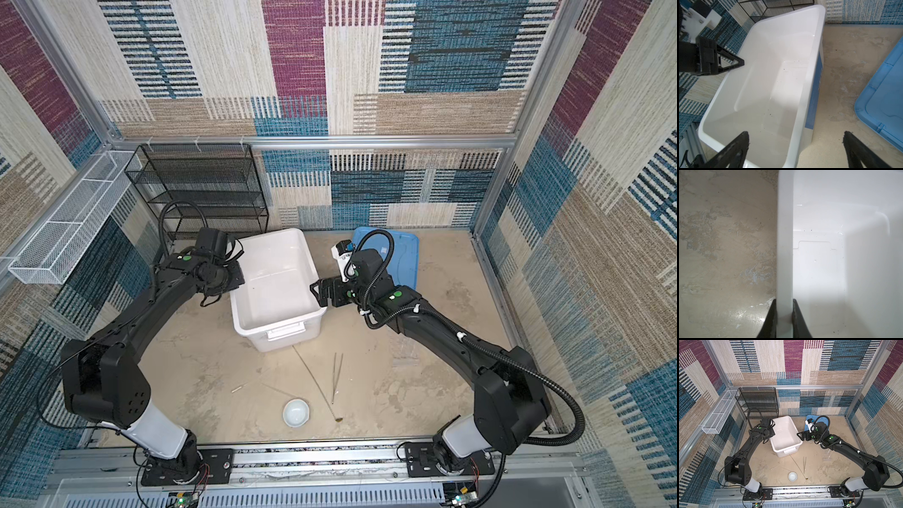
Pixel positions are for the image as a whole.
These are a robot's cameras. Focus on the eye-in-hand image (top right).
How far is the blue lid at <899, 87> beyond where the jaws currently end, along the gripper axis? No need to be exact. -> 15 cm in the pointing direction.
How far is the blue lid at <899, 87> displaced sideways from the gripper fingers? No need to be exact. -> My estimate is 26 cm to the right.
